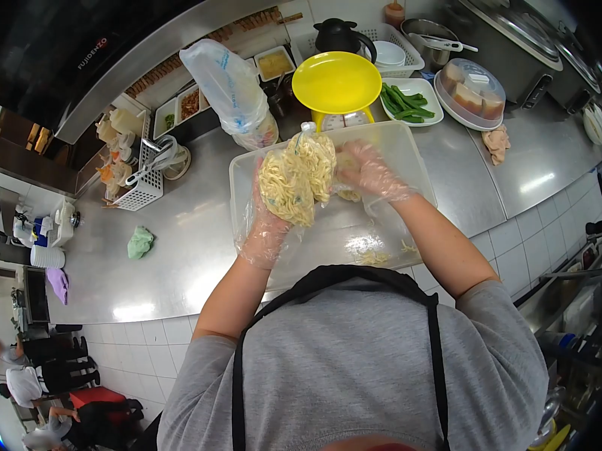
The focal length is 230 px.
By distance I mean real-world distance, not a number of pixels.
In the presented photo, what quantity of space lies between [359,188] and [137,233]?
62.0 cm

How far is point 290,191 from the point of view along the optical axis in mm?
288

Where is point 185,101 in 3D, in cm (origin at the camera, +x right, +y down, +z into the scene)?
(-34.6, -38.2, 56.8)

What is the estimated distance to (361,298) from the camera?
0.23m

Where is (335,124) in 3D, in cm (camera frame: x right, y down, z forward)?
(7.4, -21.3, 45.3)

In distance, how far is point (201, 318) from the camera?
1.012 feet

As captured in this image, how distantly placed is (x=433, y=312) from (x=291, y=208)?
8.37 inches

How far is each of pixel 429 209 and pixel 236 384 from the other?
0.32 meters

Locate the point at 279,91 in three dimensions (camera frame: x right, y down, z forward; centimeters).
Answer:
(-4.7, -32.3, 48.8)

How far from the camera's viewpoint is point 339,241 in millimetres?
458

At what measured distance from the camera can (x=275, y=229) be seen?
1.152 ft

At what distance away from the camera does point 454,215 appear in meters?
0.42

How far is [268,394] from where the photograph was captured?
0.507ft

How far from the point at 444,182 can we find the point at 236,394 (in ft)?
1.74

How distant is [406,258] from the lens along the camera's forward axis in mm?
425

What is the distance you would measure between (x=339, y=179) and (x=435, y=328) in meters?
0.27

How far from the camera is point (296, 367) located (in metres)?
0.18
